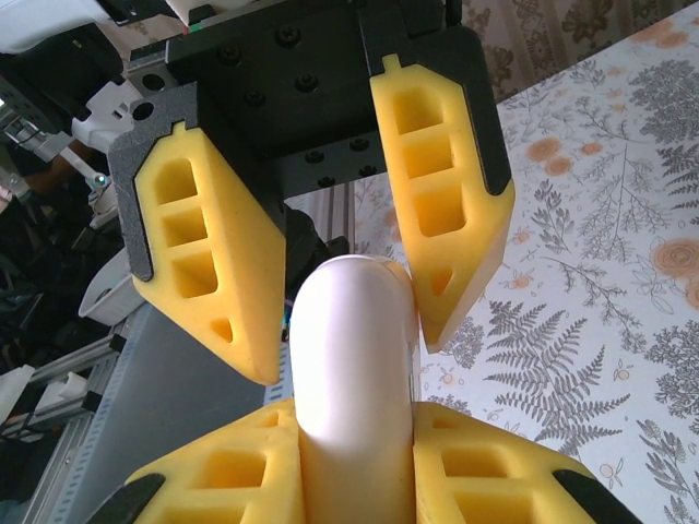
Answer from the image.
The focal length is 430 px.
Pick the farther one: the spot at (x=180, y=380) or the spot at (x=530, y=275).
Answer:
spot at (x=180, y=380)
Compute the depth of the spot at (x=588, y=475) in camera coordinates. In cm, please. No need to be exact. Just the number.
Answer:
6
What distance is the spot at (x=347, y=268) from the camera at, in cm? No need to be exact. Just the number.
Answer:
8
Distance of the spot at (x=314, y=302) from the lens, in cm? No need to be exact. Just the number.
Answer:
7
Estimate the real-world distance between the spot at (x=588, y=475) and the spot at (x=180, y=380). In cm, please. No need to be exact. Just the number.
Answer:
67
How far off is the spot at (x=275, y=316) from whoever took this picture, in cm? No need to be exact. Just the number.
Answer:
12
